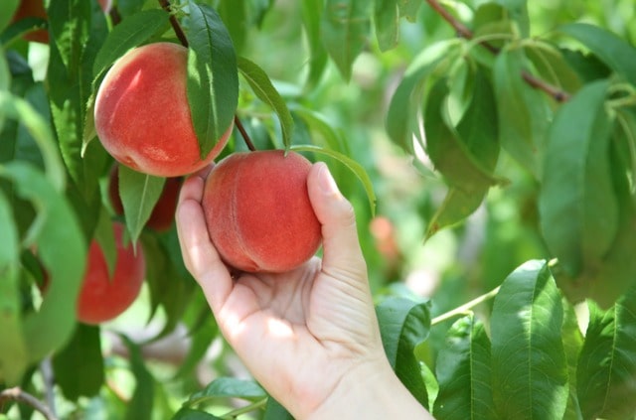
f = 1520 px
the ripe peach @ (151, 112) camera distance (centimeters): 92.5
the ripe peach @ (151, 112) → the spot at pixel (354, 358) length (centimeters): 20.5
estimated 3D distance, the spot at pixel (334, 358) to the spot at pixel (589, 207) (centimeters): 24.9
deeper object, the spot at pixel (334, 358) vs the spot at pixel (54, 245): spot at pixel (334, 358)
the spot at pixel (354, 358) camera depth (centimeters): 97.7
depth reading for the spot at pixel (589, 207) (centimeters): 79.1
